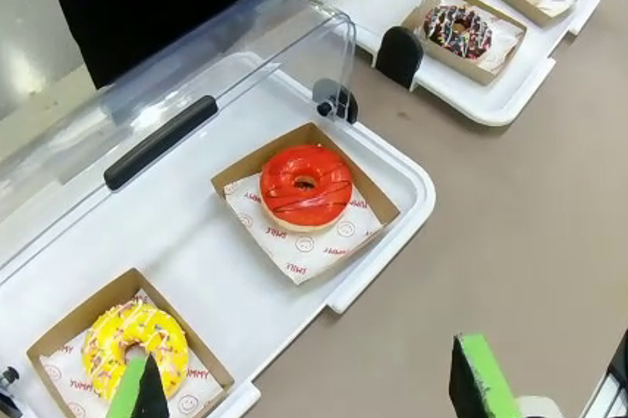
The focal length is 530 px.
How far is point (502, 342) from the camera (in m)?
0.474
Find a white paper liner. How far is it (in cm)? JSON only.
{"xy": [302, 255], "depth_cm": 50.6}
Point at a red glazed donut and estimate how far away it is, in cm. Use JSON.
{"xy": [305, 182], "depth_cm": 53.1}
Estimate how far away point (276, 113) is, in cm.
59.4
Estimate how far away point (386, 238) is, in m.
0.502
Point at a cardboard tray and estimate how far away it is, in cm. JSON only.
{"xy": [122, 288], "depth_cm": 46.4}
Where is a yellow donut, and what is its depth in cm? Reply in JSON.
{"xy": [129, 324], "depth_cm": 43.3}
